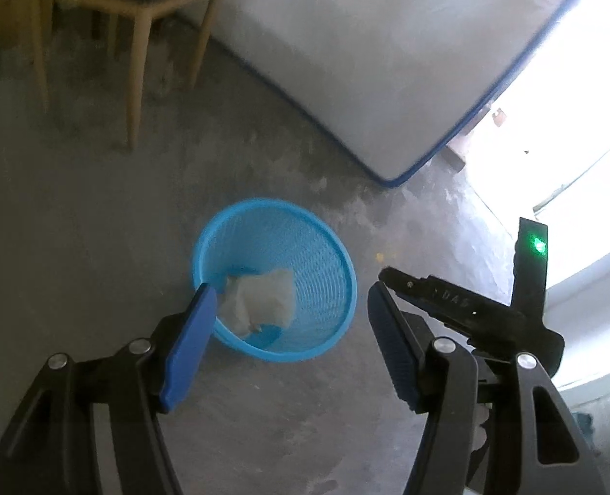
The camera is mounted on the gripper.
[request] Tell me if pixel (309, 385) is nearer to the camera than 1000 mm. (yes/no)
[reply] yes
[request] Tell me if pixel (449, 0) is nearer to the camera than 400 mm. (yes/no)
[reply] no
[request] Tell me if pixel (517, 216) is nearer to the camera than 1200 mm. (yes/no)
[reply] no
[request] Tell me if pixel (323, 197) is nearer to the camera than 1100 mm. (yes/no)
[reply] yes
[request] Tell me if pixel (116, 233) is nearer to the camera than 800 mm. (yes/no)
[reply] yes
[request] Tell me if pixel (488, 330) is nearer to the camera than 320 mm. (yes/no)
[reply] yes
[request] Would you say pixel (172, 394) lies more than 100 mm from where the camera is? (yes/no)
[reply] no
